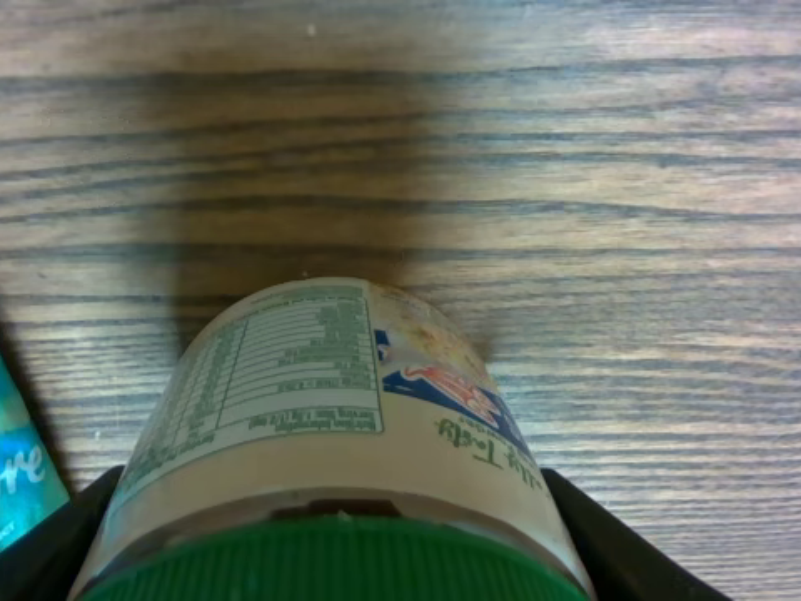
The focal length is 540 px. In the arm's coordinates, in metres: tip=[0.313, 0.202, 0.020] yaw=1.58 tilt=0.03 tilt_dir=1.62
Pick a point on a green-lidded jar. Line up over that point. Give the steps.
Green-lidded jar: at (302, 401)
Going straight down, the gripper lands at: (341, 405)
Error right in the picture ≈ -0.007 m
Error up in the picture ≈ 0.028 m
Picture right, in the arm's axes = (cos(yaw), sin(yaw)) = (cos(1.58), sin(1.58)) = (-0.009, 1.000)
Picture up, in the arm's axes = (-sin(yaw), cos(yaw)) = (-1.000, -0.009)
Move = error right × picture right + error up × picture up = -0.007 × (-0.009, 1.000) + 0.028 × (-1.000, -0.009) = (-0.028, -0.007) m
Target = tip + move = (0.313, 0.202) + (-0.028, -0.007) = (0.285, 0.195) m
Length of the move = √((-0.028)² + (-0.007)²) = 0.029 m
Lined up to begin with (within 0.02 m)? 0.029 ≥ 0.02, so no
